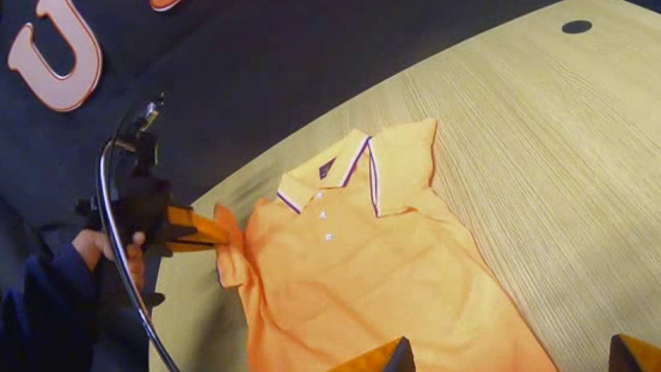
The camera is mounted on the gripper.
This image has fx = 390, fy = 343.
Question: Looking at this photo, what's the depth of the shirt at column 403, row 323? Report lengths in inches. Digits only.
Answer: 11.6

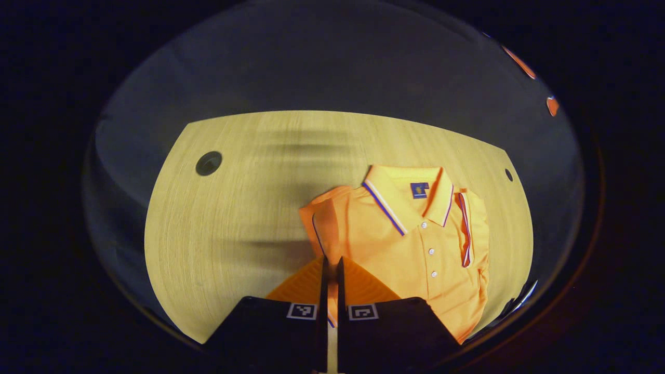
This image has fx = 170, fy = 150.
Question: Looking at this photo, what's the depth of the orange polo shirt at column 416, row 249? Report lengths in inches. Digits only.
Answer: 8.0

